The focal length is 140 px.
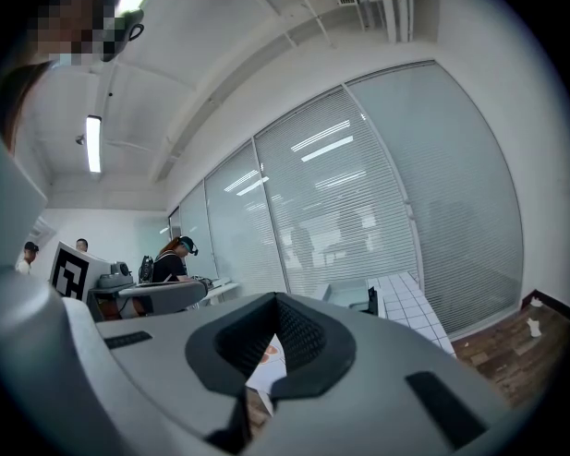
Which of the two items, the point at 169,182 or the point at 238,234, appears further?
the point at 169,182

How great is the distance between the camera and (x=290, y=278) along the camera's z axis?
1250 millimetres

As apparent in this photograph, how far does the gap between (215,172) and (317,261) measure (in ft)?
5.97

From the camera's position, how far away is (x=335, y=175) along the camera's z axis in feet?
3.34

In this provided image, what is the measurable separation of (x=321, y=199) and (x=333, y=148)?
0.44m

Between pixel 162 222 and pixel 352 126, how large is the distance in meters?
4.32

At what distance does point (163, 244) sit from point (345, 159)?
4212mm

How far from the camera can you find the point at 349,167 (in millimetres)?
958

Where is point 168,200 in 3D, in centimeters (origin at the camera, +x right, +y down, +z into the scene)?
(-297.8, -70.4, 290.6)

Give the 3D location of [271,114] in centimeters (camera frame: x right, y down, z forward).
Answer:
(-14.7, -128.7, 131.0)

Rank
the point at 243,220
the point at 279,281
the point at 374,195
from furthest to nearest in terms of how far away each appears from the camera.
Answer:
the point at 243,220
the point at 279,281
the point at 374,195

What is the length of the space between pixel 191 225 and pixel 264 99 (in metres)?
2.27

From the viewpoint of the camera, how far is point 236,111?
5.254ft

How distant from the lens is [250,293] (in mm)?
1517

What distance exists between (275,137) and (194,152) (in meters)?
1.91

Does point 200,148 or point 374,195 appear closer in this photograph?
point 374,195

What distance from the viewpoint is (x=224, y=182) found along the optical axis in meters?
1.71

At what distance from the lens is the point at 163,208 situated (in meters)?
3.03

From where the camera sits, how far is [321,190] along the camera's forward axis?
1084 millimetres

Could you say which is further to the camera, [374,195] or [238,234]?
[238,234]

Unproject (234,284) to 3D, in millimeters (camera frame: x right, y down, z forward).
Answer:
(-618, 697, 1575)

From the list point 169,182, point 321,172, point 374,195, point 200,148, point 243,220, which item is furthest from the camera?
point 169,182

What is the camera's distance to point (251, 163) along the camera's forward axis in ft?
4.82
